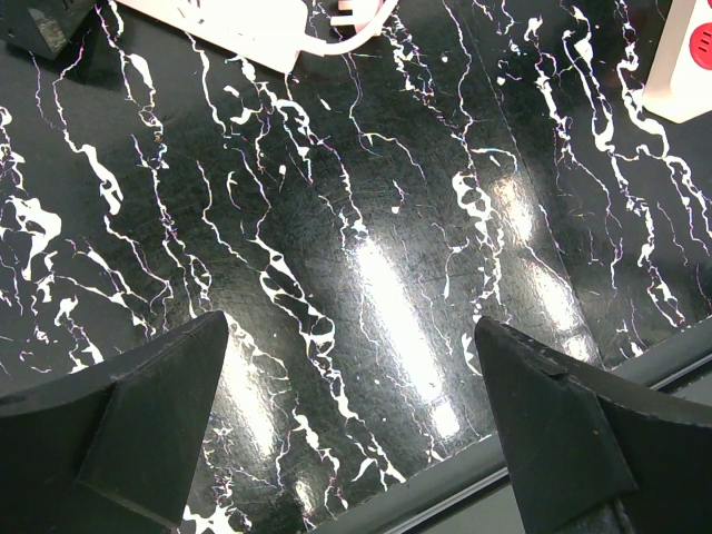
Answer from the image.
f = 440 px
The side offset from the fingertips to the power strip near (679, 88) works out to 25.4 cm to the right.
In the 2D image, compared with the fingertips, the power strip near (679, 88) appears higher.
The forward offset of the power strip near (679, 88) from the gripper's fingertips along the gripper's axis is 24.9 cm.
